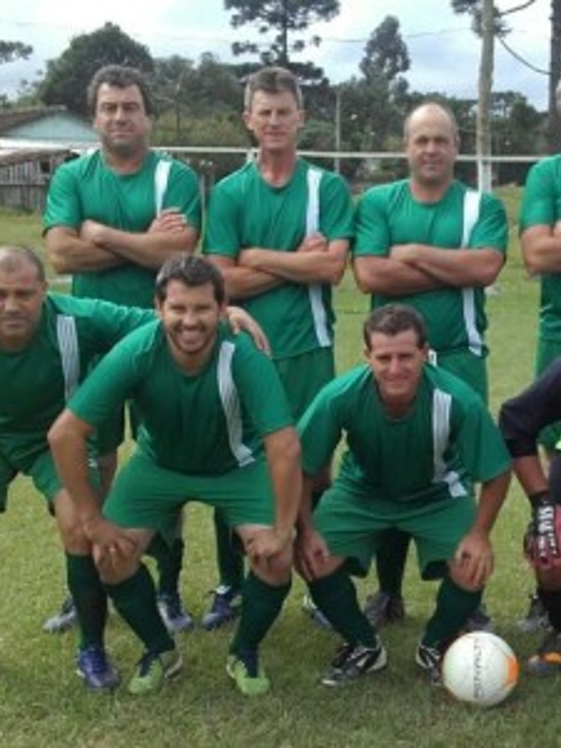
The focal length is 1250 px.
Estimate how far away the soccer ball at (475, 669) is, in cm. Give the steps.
Opposite edges: (440, 668), (520, 668)
Actual size ≈ 23.9 cm
Apparent size = 520 - 440 = 80 px
Distance from the camera = focal length * actual size / apparent size = 1250 * 23.9 / 80 = 373.4 cm
